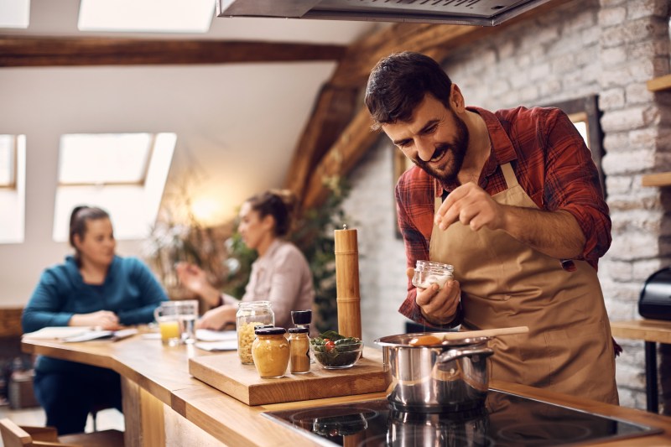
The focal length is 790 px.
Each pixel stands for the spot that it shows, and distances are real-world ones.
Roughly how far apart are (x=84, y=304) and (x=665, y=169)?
10.1 feet

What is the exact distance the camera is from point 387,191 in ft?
21.8

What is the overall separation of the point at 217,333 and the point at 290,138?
3.85 m

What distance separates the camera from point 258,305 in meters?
2.37

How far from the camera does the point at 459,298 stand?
2.05 m

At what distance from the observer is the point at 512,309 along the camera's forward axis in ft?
6.92

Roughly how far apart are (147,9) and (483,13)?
4.37m

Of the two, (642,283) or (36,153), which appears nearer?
(642,283)

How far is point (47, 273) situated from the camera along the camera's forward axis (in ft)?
14.0

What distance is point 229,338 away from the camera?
338cm

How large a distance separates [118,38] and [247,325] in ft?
13.8

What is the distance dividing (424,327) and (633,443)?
156cm

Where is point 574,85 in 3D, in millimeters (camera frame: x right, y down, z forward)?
(1366, -787, 4547)

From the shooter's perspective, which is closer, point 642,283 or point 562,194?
point 562,194

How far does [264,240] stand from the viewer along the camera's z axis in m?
4.29

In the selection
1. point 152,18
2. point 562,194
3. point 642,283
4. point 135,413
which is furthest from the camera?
point 152,18

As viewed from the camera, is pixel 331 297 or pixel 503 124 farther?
pixel 331 297

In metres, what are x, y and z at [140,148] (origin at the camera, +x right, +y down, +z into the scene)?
(-1.79, -0.69, 7.30)

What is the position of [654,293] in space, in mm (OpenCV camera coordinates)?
(1397, 305, 3477)

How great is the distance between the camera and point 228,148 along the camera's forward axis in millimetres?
7004

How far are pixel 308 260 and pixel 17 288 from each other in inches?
105

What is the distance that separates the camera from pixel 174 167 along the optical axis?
6.98 meters

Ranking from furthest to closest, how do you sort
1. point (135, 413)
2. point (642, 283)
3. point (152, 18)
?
point (152, 18), point (642, 283), point (135, 413)
